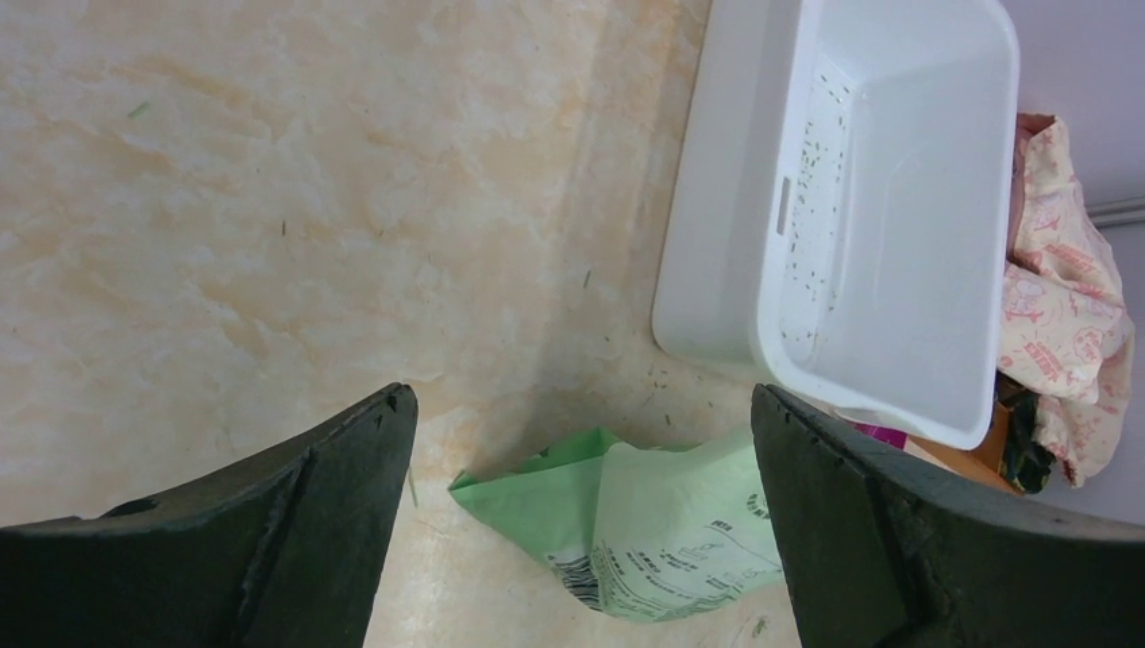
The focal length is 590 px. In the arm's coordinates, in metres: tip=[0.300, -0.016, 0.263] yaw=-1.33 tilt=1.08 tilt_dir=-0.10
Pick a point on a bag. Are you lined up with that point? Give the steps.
Bag: pixel (642, 523)
Where the gripper would land if lowered vertically: (366, 393)
Gap right in the picture: about 0.120 m
Gap up in the picture: about -0.070 m
Picture right, in the arm's axes = (cos(yaw), sin(yaw)) = (cos(-1.33), sin(-1.33)) = (0.238, -0.971)
Picture up, in the arm's axes = (-sin(yaw), cos(yaw)) = (0.971, 0.238)
Move = gap right * picture right + gap up * picture up = 0.120 * (0.238, -0.971) + (-0.070) * (0.971, 0.238) = (-0.039, -0.133) m
Goal = tip + move = (0.300, -0.016) + (-0.039, -0.133) = (0.261, -0.149) m
Length of the move = sqrt((-0.039)^2 + (-0.133)^2) = 0.139 m
Lined up (within 0.02 m)? 0.139 >= 0.02, so no
